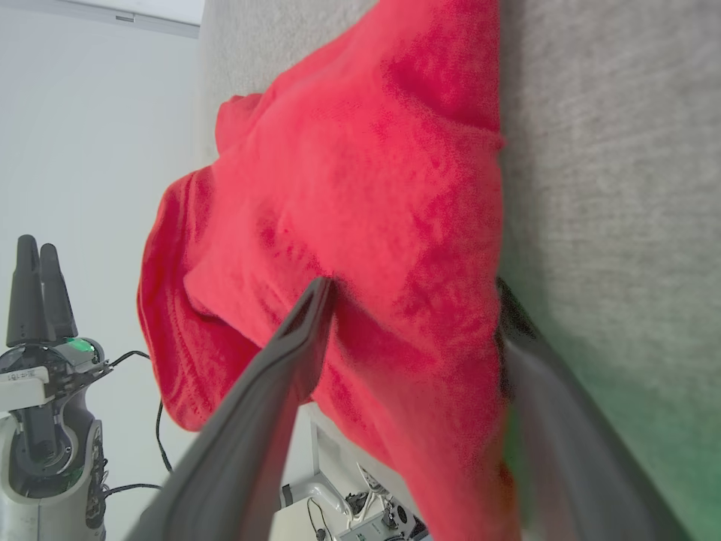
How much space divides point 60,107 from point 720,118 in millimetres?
1015

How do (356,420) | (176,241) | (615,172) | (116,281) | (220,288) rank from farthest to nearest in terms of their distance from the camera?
(116,281), (176,241), (220,288), (356,420), (615,172)

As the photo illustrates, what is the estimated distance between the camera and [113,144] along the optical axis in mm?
806

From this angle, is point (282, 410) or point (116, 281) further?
point (116, 281)

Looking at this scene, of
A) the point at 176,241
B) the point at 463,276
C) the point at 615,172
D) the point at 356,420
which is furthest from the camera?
the point at 176,241

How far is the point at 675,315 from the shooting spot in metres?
0.056

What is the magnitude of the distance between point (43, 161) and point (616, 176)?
990mm

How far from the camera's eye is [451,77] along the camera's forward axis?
80mm

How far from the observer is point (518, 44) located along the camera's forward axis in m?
0.074

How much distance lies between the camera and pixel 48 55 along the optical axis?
759mm

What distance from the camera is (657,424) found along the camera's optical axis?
6.2cm

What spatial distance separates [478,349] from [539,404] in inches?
0.75

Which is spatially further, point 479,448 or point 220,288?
point 220,288

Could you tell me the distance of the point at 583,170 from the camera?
0.217ft

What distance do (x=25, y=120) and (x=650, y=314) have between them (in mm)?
1018

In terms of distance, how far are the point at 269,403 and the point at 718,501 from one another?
0.083 m

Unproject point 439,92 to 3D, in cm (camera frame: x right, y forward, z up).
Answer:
(1.8, 8.2, 4.1)

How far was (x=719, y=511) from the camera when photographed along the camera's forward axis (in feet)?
0.182

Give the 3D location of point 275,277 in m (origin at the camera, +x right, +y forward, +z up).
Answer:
(-0.029, 0.131, -0.002)

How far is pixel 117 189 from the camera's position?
2.668 ft

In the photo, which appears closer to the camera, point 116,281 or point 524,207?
point 524,207

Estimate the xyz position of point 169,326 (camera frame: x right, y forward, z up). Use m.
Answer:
(-0.097, 0.198, -0.028)
